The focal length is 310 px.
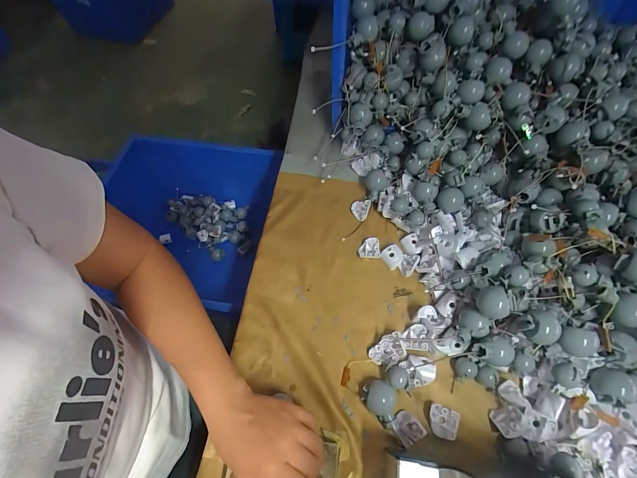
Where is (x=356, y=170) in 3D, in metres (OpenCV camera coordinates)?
(0.066, -0.120, 0.538)

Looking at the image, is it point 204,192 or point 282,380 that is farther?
point 204,192

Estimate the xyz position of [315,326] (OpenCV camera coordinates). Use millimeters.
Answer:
(-5, 117, 411)

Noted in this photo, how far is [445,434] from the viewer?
0.347 meters

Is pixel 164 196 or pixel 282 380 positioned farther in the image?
pixel 164 196

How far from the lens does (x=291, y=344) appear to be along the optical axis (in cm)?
40.2

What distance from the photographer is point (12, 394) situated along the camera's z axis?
0.553ft

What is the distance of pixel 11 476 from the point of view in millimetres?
160

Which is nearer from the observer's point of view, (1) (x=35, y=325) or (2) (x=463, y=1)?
(1) (x=35, y=325)

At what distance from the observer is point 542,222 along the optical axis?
0.407 m

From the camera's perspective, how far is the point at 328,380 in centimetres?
38.1

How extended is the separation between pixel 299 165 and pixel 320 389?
0.401 m

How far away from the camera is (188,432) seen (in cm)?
40.4

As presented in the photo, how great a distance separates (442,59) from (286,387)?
1.694ft

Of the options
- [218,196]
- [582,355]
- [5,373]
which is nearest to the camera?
[5,373]

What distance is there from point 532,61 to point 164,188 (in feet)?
3.254

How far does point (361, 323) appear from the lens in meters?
0.412

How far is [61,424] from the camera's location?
184mm

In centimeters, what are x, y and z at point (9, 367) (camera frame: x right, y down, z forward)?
(-17.2, 7.2, 17.1)

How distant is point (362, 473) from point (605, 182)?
532 millimetres

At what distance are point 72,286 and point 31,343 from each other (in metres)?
0.042

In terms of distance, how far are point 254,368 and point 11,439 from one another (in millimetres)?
249

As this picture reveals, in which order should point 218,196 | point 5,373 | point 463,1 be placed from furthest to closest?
point 218,196 → point 463,1 → point 5,373
